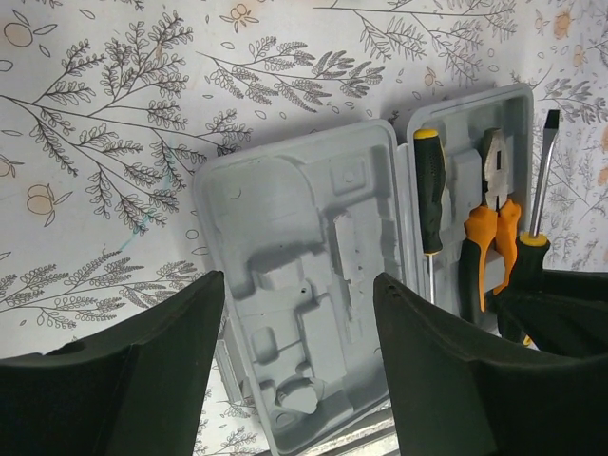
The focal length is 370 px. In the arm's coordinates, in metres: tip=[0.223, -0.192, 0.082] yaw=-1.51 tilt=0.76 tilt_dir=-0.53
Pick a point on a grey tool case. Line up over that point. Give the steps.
Grey tool case: at (307, 216)
Spot straight below the gripper: (241, 236)
Gap right in the picture ≈ 0.042 m
Gap up in the picture ≈ 0.007 m
Picture right, in the arm's axes = (cos(yaw), sin(yaw)) = (cos(-1.51), sin(-1.51)) = (0.061, -0.998)
Picture up, in the arm's axes = (-sin(yaw), cos(yaw)) = (0.998, 0.061)
Move = gap right × picture right + gap up × picture up = 0.042 × (0.061, -0.998) + 0.007 × (0.998, 0.061) = (0.010, -0.041) m
New position = tip + move = (0.223, -0.192) + (0.010, -0.041) = (0.233, -0.233) m
Length of the move = √(0.010² + (-0.041)²) = 0.042 m
Lined up before the move (within 0.02 m)? 0.042 ≥ 0.02, so no
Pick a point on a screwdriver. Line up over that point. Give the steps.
Screwdriver: at (429, 156)
Spot straight below the gripper: (241, 236)
Gap right in the picture ≈ 0.113 m
Gap up in the picture ≈ 0.043 m
Picture right, in the arm's axes = (cos(yaw), sin(yaw)) = (cos(-1.51), sin(-1.51)) = (0.061, -0.998)
Picture up, in the arm's axes = (-sin(yaw), cos(yaw)) = (0.998, 0.061)
Move = gap right × picture right + gap up × picture up = 0.113 × (0.061, -0.998) + 0.043 × (0.998, 0.061) = (0.050, -0.110) m
New position = tip + move = (0.223, -0.192) + (0.050, -0.110) = (0.273, -0.302) m
Length of the move = √(0.050² + (-0.110)²) = 0.121 m
Lined up before the move (within 0.02 m)? 0.121 ≥ 0.02, so no
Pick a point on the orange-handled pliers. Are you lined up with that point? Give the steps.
Orange-handled pliers: at (492, 222)
Spot straight below the gripper: (241, 236)
Gap right in the picture ≈ 0.183 m
Gap up in the picture ≈ -0.007 m, after correcting for the viewing angle (in raw pixels, the point is above the landing spot)
Picture right, in the arm's axes = (cos(yaw), sin(yaw)) = (cos(-1.51), sin(-1.51)) = (0.061, -0.998)
Picture up, in the arm's axes = (-sin(yaw), cos(yaw)) = (0.998, 0.061)
Move = gap right × picture right + gap up × picture up = 0.183 × (0.061, -0.998) + (-0.007) × (0.998, 0.061) = (0.004, -0.183) m
New position = tip + move = (0.223, -0.192) + (0.004, -0.183) = (0.227, -0.375) m
Length of the move = √(0.004² + (-0.183)²) = 0.183 m
Lined up (within 0.02 m)? 0.183 ≥ 0.02, so no
